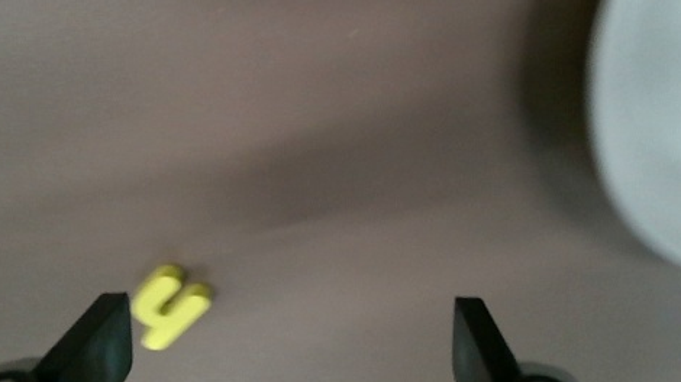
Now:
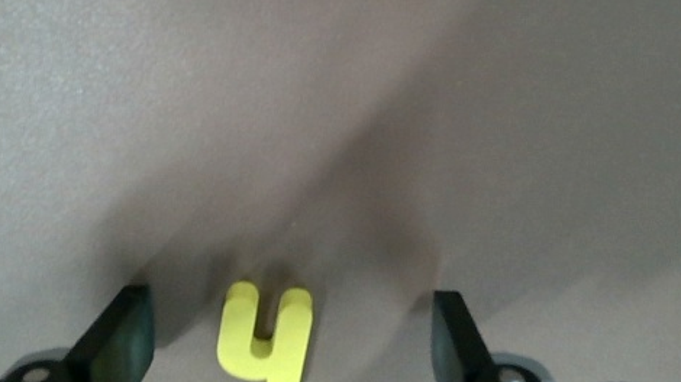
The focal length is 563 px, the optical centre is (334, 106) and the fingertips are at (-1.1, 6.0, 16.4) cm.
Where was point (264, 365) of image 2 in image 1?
[160, 320]
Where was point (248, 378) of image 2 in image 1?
[146, 323]
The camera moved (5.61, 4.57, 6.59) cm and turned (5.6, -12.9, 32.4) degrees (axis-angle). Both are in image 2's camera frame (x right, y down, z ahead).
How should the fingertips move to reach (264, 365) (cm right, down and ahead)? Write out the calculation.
In image 1: (160, 320)
Lens distortion: small
With the camera's turn undone = (160, 320) rotated by (-5.6, 12.9, -32.4) degrees = (440, 406)
Parallax in x = 440 - 264 = 176 px
Pixels from centre = 440 - 334 = 106 px
Depth = (focal length · move right - pixels from centre · move ahead) / parallax = (563 · 5.61 - 106 · 6.59) / 176 = (3158.43 - 698.54) / 176 = 2459.89 / 176 = 14.0 cm
Right of the camera = (x - centre x) · depth / focal length = (264 - 334) · 14.0 / 563 = -1.7 cm
Down from the camera = (y - centre y) · depth / focal length = (365 - 106) · 14.0 / 563 = 6.4 cm
Offset = (right, down, depth) - fingertips = (-1.7, 6.4, 14.0) - (-1.1, 6.0, 16.4) = (-0.6, 0.4, -2.4) cm
Would closing now pinch that exact spot? yes
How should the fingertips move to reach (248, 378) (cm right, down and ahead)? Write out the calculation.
In image 1: (146, 323)
Lens distortion: small
With the camera's turn undone = (146, 323) rotated by (-5.6, 12.9, -32.4) degrees = (429, 415)
Parallax in x = 429 - 248 = 181 px
Pixels from centre = 429 - 334 = 95 px
Depth = (focal length · move right - pixels from centre · move ahead) / parallax = (563 · 5.61 - 95 · 6.59) / 181 = (3158.43 - 626.05) / 181 = 2532.38 / 181 = 14.0 cm
Right of the camera = (x - centre x) · depth / focal length = (248 - 334) · 14.0 / 563 = -2.1 cm
Down from the camera = (y - centre y) · depth / focal length = (378 - 106) · 14.0 / 563 = 6.8 cm
Offset = (right, down, depth) - fingertips = (-2.1, 6.8, 14.0) - (-1.1, 6.0, 16.4) = (-1.0, 0.8, -2.4) cm
Would closing now pinch that exact spot? yes
